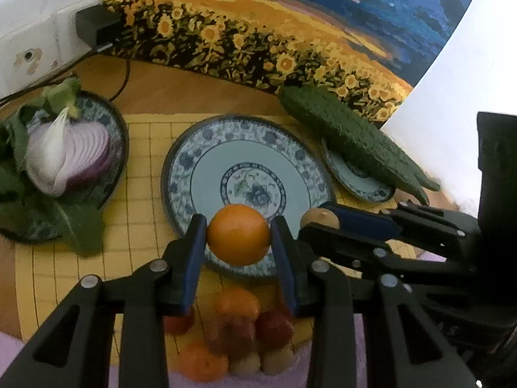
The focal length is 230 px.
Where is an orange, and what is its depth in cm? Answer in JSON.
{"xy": [238, 235], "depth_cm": 10.9}
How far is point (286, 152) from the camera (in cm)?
26.0
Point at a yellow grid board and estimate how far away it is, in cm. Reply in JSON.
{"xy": [139, 232], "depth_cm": 17.5}
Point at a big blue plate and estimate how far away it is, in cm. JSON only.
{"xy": [230, 158], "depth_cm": 23.6}
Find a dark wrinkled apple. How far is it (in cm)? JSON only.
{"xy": [274, 327], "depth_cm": 13.5}
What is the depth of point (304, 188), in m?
0.241
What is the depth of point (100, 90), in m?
0.251
